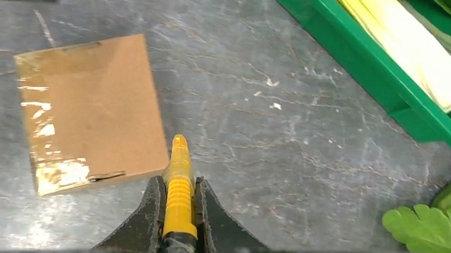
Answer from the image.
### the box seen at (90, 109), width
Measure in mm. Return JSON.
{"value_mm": 102}

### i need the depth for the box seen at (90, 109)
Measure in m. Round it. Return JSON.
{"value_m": 0.26}

